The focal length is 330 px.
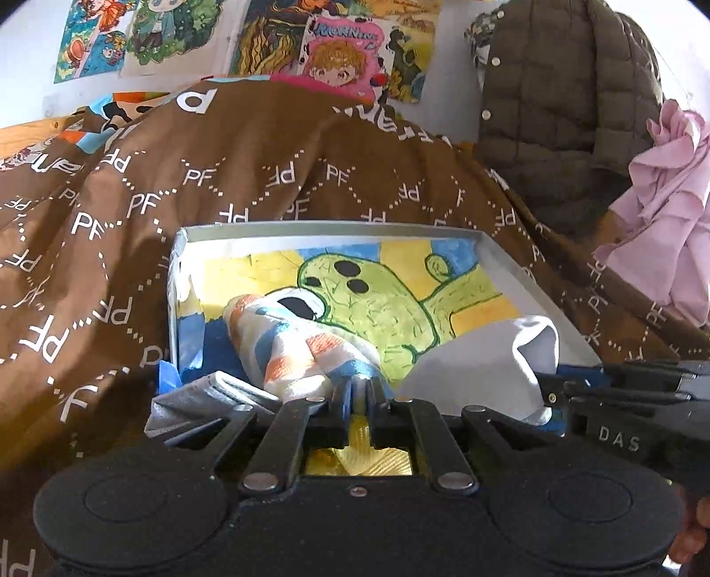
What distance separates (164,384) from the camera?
0.14 meters

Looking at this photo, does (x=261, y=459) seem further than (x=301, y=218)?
No

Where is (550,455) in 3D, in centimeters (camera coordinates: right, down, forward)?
(4.5, 3.5, 6.3)

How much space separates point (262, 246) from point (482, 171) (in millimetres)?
388

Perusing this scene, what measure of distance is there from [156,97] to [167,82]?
0.08m

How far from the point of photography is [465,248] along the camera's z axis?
40.6 cm

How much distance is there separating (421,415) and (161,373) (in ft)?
0.43

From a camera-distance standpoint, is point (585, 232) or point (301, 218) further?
point (585, 232)

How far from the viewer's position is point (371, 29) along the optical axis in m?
0.67

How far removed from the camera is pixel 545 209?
567 millimetres

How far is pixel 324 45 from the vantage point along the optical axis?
66.9 centimetres

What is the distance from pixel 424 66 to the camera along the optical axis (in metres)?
0.77

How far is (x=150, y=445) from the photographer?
2.57 inches

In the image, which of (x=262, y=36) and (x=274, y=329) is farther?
(x=262, y=36)

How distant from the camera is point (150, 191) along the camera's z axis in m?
0.27

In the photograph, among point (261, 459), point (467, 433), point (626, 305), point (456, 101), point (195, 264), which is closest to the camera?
point (261, 459)

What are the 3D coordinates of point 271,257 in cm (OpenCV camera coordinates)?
(-8.1, -4.6, 30.0)

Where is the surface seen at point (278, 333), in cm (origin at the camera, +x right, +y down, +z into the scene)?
(-4.3, 1.4, 17.4)

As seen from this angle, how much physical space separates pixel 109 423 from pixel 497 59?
0.88 metres

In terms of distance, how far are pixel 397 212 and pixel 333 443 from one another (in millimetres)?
341

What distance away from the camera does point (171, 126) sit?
1.053ft

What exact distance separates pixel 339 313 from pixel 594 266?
0.36 meters

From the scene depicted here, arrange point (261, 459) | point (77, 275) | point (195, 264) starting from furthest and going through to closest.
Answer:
1. point (195, 264)
2. point (77, 275)
3. point (261, 459)
